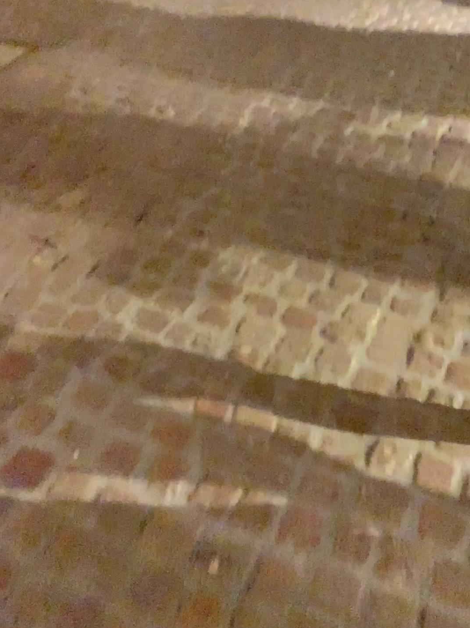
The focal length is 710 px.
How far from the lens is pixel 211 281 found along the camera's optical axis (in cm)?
207

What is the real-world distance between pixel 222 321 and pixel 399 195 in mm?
924

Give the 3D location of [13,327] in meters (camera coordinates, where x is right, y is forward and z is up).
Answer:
(-0.58, 1.87, -0.04)

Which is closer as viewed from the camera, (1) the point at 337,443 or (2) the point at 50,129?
(1) the point at 337,443

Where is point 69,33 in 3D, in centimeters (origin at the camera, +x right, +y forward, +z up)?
(-86, 360, 146)

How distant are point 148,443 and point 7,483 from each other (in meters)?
0.31

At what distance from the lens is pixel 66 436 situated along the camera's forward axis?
1592 mm

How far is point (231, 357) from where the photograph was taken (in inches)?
71.8

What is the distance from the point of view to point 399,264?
2.17 m

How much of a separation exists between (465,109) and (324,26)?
1.17 m

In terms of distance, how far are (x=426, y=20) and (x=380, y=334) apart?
2834 millimetres

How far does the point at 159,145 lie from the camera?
8.77 ft

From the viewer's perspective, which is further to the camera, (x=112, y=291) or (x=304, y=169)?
(x=304, y=169)

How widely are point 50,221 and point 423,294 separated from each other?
1183mm

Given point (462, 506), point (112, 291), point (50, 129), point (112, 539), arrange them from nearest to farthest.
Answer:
point (112, 539), point (462, 506), point (112, 291), point (50, 129)

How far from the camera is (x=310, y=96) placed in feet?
10.1

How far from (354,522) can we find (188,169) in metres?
1.49

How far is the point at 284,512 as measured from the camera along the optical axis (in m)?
1.48

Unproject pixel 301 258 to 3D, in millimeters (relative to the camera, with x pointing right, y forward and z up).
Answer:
(203, 2171, 172)

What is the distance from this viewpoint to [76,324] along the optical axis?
1889mm

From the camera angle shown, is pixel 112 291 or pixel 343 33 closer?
pixel 112 291

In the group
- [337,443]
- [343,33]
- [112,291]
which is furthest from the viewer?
[343,33]

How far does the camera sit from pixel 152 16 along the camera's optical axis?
12.6 feet
